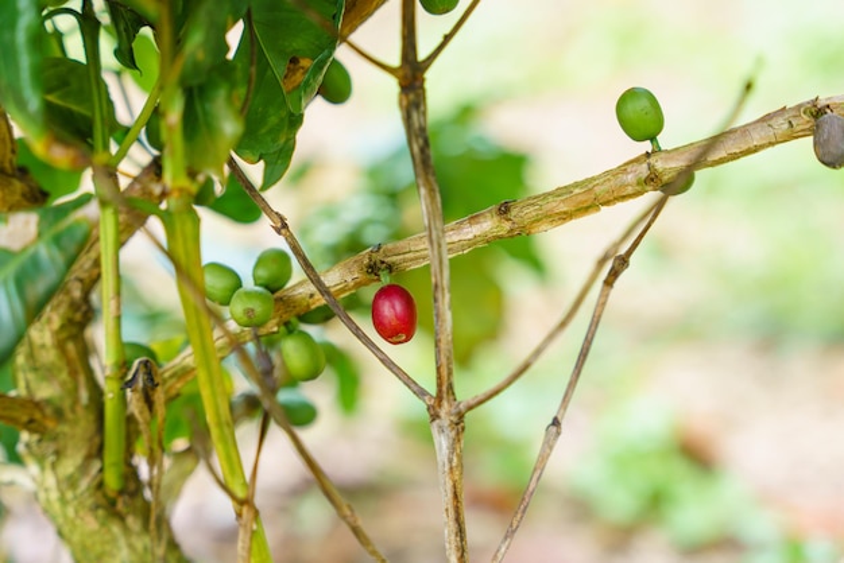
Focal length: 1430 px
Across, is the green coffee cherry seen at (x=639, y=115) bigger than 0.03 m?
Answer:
No.
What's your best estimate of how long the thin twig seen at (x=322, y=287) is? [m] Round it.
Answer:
0.09 m.
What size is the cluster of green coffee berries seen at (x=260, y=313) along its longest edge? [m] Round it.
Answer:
0.05 m.
